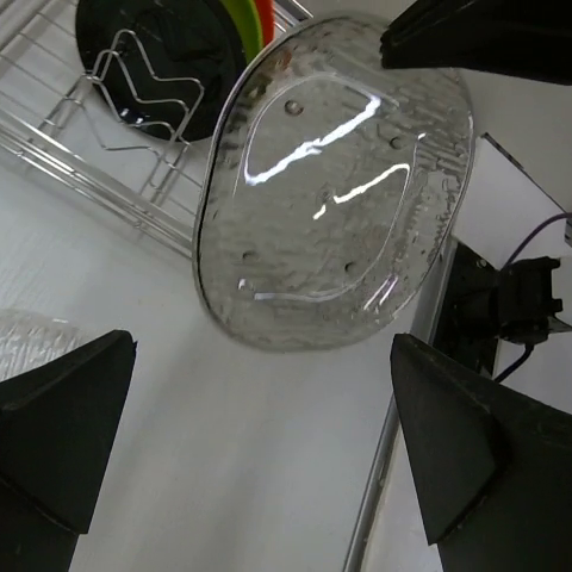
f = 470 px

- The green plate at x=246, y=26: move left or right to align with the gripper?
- right
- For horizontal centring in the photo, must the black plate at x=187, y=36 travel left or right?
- right
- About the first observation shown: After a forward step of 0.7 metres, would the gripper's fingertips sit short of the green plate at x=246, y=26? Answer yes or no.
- no
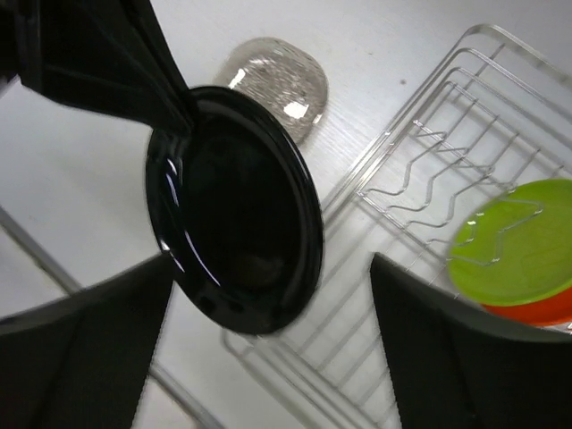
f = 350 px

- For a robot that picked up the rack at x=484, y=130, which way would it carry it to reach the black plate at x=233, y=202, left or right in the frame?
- left
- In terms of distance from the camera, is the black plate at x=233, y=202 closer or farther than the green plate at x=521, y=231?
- closer
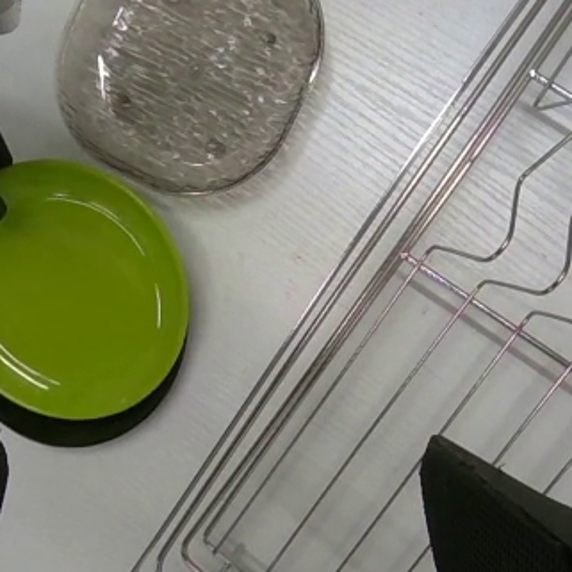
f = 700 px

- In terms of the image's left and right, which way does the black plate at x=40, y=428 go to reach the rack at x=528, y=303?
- right
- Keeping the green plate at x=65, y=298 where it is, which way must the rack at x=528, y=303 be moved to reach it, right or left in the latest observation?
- left
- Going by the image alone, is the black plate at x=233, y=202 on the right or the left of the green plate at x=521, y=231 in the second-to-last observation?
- left
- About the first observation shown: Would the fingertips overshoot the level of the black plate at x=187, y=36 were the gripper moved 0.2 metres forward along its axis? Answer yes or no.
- no
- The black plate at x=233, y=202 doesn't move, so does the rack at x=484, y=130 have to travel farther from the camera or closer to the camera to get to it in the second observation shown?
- closer
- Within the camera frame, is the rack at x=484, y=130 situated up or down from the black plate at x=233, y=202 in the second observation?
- up
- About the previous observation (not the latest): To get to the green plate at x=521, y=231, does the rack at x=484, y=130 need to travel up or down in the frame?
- down
